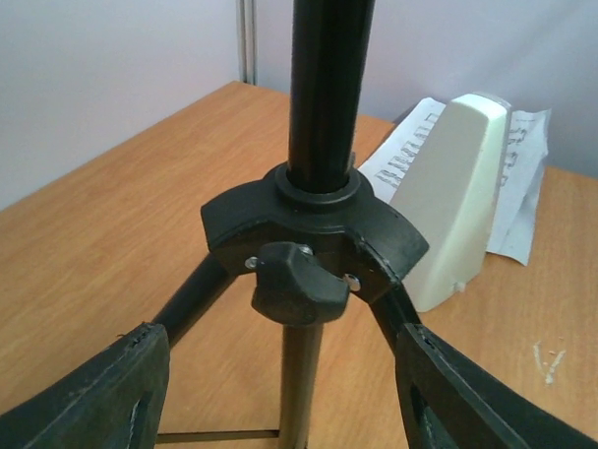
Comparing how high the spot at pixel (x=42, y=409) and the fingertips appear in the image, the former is lower.
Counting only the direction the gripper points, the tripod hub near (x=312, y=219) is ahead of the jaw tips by 2.4 centimetres.
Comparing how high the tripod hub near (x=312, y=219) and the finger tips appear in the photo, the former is higher.
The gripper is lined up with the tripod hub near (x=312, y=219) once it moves 0.8 centimetres right and 2.3 centimetres up.
